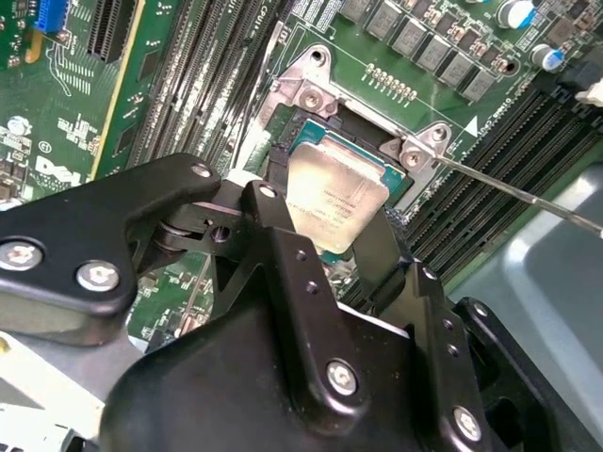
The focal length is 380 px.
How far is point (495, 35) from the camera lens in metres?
0.126

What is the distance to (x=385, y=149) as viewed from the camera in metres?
0.149

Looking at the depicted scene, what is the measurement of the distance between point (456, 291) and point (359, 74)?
0.392ft

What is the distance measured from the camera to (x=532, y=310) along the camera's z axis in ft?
0.499

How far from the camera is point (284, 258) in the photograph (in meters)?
0.082

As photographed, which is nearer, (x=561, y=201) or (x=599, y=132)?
(x=599, y=132)

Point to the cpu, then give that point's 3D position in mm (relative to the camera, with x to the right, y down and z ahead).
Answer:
(334, 194), at (14, -12, 147)

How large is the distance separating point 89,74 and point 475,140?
15.1cm

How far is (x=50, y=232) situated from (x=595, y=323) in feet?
0.537

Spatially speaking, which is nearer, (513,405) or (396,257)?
(513,405)

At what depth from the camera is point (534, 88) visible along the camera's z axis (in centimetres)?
13.4

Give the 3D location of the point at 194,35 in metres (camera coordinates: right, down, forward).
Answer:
(-0.037, -0.066, 0.129)

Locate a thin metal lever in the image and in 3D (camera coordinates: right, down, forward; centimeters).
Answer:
[509,187], at (6.2, -1.1, 11.0)

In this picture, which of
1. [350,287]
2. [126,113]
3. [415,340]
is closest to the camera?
[415,340]

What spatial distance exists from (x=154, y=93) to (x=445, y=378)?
13.3 cm

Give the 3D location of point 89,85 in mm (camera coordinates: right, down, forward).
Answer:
(-80, -53, 142)

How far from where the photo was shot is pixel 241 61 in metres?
0.134

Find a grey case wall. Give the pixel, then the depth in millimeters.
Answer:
(555,312), 143 millimeters

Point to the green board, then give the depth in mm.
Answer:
[76,122], 150 mm

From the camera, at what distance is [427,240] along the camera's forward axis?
175 mm

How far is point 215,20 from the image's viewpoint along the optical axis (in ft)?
0.415
